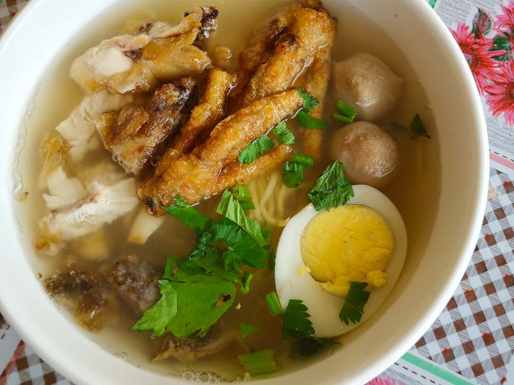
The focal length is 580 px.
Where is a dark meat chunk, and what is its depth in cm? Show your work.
Location: (145, 125)
Endpoints: (111, 152), (195, 83)
Apparent size = √((195 − 111)² + (152 − 83)²) = 109 px
True size ≈ 4.0 cm
Distance from the camera = focal length × true size ÷ apparent size = 580 × 4.0 ÷ 109 = 21.3 cm
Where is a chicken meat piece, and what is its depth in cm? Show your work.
Location: (221, 155)
Endpoints: (147, 206), (302, 100)
Apparent size = √((302 − 147)² + (206 − 100)²) = 188 px
True size ≈ 6.7 cm
Distance from the camera = focal length × true size ÷ apparent size = 580 × 6.7 ÷ 188 = 20.7 cm
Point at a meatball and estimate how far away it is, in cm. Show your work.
Location: (366, 154)
Endpoints: (339, 129), (392, 177)
Apparent size = √((392 − 339)² + (177 − 129)²) = 72 px
True size ≈ 2.5 cm
Distance from the camera = focal length × true size ÷ apparent size = 580 × 2.5 ÷ 72 = 20.1 cm
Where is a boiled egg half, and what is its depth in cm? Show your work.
Location: (341, 257)
Endpoints: (283, 307), (392, 203)
Apparent size = √((392 − 283)² + (307 − 203)²) = 151 px
True size ≈ 5.2 cm
Distance from the camera = focal length × true size ÷ apparent size = 580 × 5.2 ÷ 151 = 20.0 cm
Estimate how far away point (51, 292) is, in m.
0.202
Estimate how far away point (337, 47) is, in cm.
23.0
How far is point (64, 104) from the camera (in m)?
0.230
